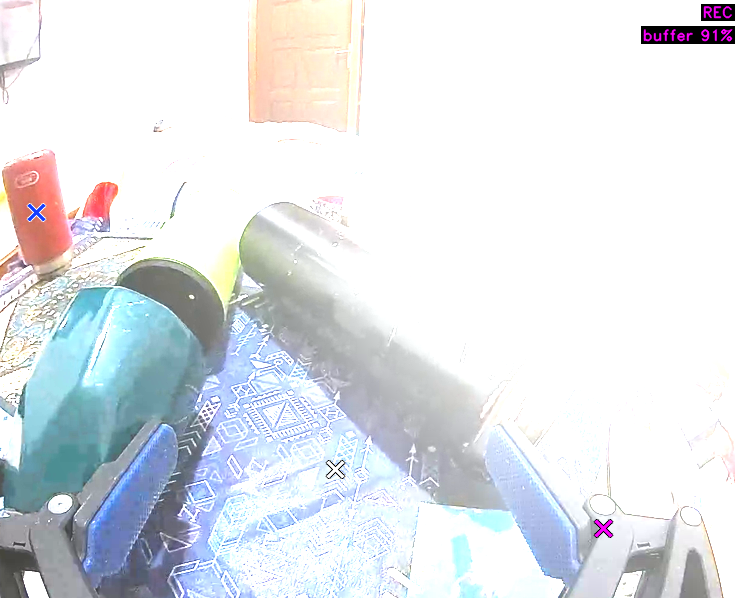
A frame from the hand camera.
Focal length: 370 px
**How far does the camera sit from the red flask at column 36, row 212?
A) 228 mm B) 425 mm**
A

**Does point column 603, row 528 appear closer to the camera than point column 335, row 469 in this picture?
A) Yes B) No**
A

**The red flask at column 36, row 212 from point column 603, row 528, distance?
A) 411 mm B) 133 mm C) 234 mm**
A

